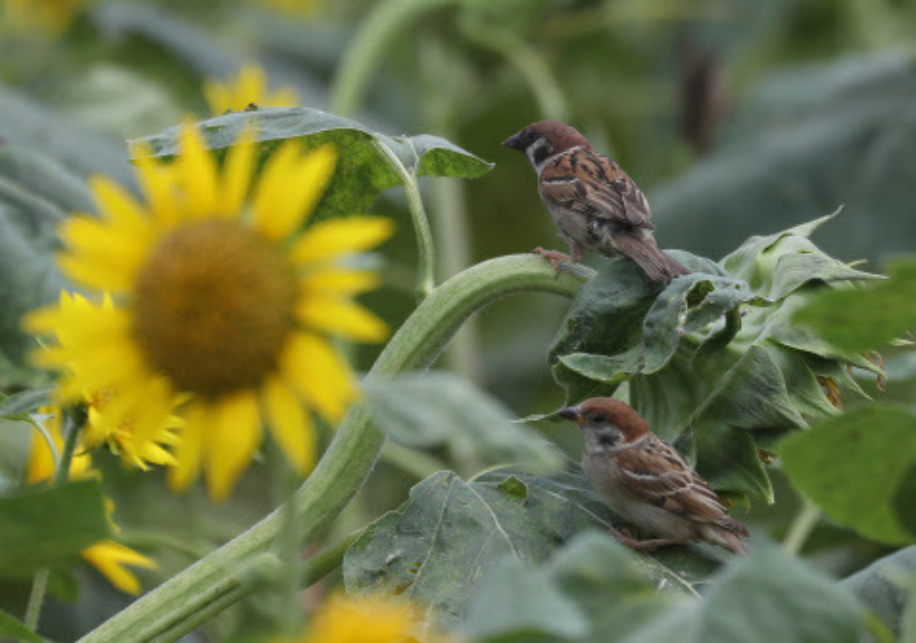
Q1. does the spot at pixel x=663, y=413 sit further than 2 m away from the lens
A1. no

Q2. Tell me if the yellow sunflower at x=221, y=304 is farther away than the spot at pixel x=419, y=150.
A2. no

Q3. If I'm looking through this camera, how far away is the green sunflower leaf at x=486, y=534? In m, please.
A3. 1.23

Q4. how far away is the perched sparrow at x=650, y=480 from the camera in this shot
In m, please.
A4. 1.35

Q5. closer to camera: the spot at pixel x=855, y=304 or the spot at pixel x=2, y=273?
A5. spot at pixel x=855, y=304

